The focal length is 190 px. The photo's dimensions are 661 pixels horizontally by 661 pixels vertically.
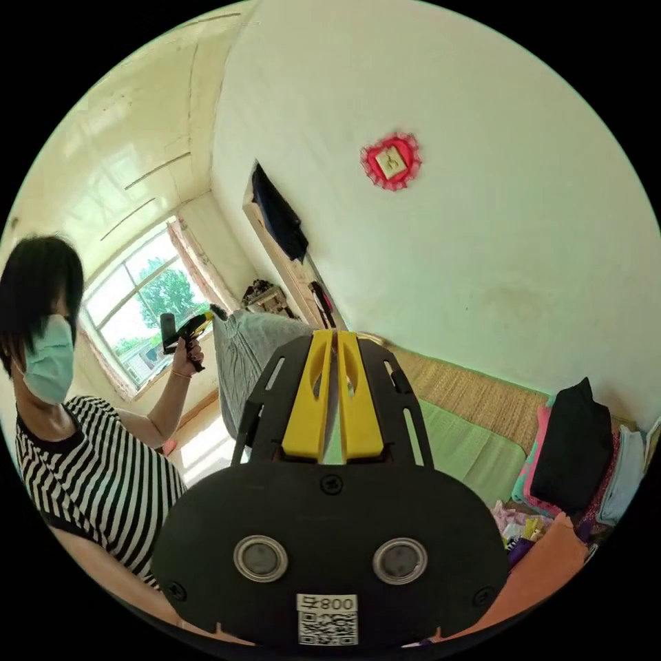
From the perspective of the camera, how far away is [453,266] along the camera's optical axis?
2.329 ft

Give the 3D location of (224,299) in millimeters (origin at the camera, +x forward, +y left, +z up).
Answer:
(3168, 1989, 669)

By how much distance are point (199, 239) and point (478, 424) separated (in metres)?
4.205

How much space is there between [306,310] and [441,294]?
2188 mm

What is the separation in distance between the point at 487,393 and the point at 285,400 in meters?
1.145

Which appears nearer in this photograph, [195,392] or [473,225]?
[473,225]

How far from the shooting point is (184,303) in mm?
2971

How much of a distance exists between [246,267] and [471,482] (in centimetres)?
401.0

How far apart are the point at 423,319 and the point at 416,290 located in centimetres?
19.4

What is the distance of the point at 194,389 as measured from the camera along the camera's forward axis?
3174 millimetres

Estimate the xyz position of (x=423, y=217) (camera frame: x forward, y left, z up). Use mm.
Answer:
(670, -375, 492)

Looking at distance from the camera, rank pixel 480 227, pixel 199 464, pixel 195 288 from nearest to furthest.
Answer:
pixel 480 227 → pixel 199 464 → pixel 195 288

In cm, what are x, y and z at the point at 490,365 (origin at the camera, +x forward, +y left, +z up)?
(83.3, -84.4, -16.1)

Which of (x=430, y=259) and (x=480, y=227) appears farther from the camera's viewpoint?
(x=430, y=259)

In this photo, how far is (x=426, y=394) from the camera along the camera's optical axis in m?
1.016

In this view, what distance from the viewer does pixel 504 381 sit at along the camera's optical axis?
791 millimetres

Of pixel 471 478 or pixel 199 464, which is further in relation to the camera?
pixel 199 464

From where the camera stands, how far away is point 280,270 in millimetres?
2554

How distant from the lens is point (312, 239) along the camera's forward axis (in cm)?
140.6

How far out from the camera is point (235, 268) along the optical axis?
3.190 metres

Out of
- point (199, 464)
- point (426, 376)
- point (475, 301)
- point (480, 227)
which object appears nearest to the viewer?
point (480, 227)

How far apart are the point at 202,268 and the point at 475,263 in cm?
377.8

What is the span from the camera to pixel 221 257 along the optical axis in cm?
299.6
